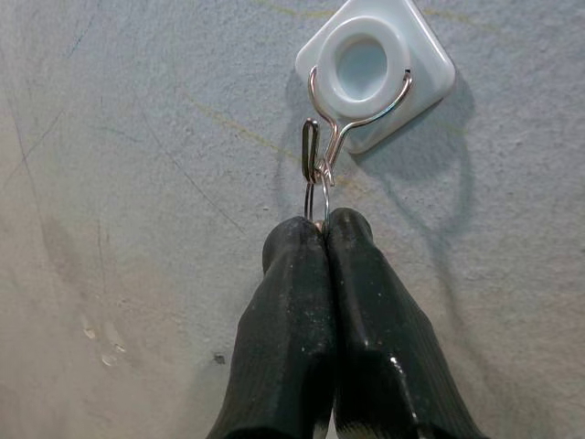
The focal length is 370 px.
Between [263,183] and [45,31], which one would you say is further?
[45,31]

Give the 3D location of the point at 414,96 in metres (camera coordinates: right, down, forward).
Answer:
(0.039, -0.037, 0.115)

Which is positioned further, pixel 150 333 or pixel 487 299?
pixel 150 333

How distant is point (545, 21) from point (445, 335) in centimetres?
10.2

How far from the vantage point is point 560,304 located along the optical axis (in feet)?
0.365

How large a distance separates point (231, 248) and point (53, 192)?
0.176 metres

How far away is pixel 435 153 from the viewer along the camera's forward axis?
0.121m

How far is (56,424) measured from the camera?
392 mm

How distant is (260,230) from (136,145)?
9.2cm

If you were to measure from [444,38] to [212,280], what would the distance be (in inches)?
5.78

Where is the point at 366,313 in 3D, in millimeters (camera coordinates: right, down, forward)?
(13, 16, 62)

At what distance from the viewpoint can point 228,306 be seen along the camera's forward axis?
18.9cm

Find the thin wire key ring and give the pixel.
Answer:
(316, 187)

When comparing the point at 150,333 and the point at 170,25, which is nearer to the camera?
the point at 170,25

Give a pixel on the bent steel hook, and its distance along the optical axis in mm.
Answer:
(353, 123), 125 mm

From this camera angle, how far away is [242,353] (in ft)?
0.197

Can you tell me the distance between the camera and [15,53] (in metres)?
0.250

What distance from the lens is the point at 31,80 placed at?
24.9 cm

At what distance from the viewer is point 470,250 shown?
0.122 metres
